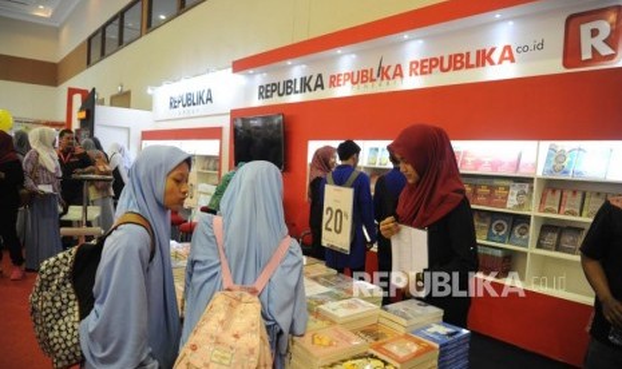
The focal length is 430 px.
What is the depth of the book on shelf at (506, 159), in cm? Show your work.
Endpoints: (487, 161), (520, 161)
Physical size ≈ 29.6 cm
Size in pixels = 520 - 487 = 33 px
Depth = focal length * physical size / size in pixels = 430 * 29.6 / 33 = 385.7 cm
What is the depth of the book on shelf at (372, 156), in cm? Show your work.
Endpoints: (374, 146), (372, 165)
Physical size ≈ 22.1 cm
Size in pixels = sqrt((374 - 372)^2 + (165 - 146)^2) = 19 px
Depth = focal length * physical size / size in pixels = 430 * 22.1 / 19 = 500.2 cm
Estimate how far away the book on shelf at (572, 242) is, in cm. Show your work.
Endpoints: (574, 226), (567, 253)
Physical size ≈ 22.8 cm
Size in pixels = sqrt((574 - 567)^2 + (253 - 226)^2) = 28 px
Depth = focal length * physical size / size in pixels = 430 * 22.8 / 28 = 350.1 cm
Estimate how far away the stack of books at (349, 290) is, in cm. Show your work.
Endpoints: (306, 277), (382, 300)
Physical size ≈ 37.8 cm
Size in pixels = sqrt((382 - 306)^2 + (300 - 277)^2) = 79 px
Depth = focal length * physical size / size in pixels = 430 * 37.8 / 79 = 205.7 cm
